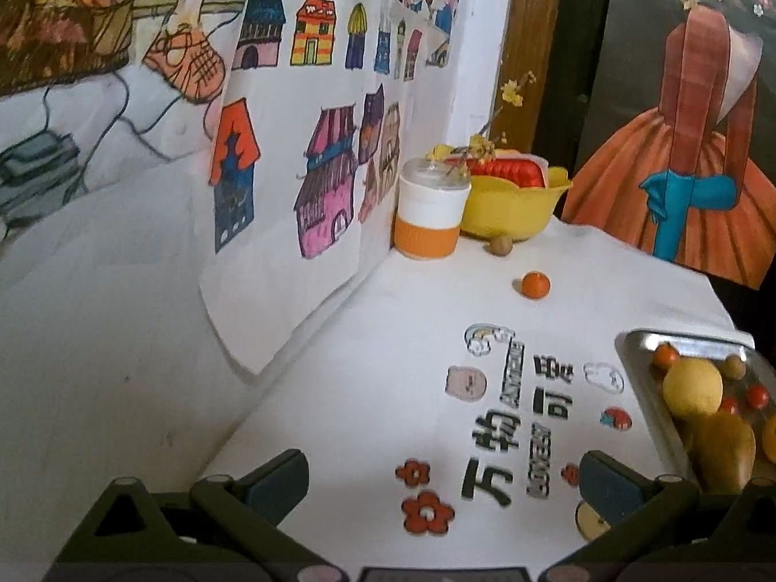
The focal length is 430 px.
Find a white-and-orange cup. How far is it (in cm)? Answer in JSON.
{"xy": [431, 212], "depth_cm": 45.6}
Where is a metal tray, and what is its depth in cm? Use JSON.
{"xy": [691, 345], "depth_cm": 41.5}
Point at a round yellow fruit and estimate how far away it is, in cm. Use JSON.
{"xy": [694, 386], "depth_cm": 30.4}
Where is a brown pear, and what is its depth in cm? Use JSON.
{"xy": [721, 451], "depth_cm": 25.1}
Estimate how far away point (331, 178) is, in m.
0.287
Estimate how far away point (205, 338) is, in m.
0.210
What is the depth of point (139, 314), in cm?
15.7
